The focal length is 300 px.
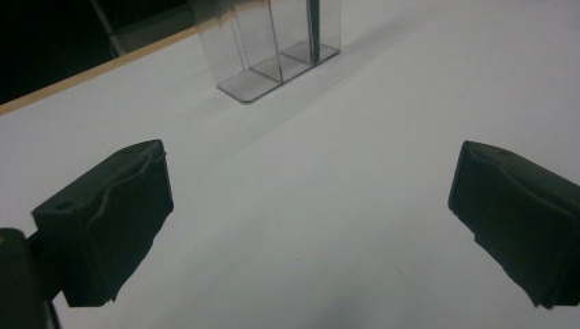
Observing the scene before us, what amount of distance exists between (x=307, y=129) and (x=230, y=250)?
110 mm

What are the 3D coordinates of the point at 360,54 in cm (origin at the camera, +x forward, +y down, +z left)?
(30.9, -11.5, -7.3)

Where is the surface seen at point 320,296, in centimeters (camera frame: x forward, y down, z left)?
(13.8, 6.1, -1.4)

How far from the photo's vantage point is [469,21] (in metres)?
0.327

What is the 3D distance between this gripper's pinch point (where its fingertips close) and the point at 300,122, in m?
0.133

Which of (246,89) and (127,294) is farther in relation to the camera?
(246,89)

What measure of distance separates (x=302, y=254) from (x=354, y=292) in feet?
0.105

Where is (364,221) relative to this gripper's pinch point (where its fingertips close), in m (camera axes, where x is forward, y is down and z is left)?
(0.057, 0.036, -0.036)

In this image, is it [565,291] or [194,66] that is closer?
[565,291]

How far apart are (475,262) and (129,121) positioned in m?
0.289

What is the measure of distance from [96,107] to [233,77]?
165 mm

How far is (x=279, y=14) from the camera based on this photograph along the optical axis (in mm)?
242

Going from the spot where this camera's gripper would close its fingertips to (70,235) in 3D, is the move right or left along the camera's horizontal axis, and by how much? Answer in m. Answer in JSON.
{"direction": "left", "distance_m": 0.048}

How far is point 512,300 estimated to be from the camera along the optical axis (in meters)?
0.126

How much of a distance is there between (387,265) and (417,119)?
121 mm

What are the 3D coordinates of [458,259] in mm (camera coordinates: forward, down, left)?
(142, 46, -81)

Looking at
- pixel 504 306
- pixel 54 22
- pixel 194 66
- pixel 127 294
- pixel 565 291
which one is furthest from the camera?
pixel 54 22

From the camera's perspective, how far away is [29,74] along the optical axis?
125.6 centimetres

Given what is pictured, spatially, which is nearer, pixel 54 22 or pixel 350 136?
pixel 350 136

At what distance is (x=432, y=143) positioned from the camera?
200 mm

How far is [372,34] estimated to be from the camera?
339 millimetres

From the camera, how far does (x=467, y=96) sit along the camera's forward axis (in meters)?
0.231

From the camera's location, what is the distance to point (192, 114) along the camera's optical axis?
0.887 feet

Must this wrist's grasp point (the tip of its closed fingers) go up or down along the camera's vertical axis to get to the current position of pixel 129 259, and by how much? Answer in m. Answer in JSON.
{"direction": "down", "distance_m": 0.027}

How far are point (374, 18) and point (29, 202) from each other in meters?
0.397

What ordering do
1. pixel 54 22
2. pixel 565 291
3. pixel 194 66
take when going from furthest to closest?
pixel 54 22 → pixel 194 66 → pixel 565 291

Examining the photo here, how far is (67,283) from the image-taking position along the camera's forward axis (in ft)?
0.199
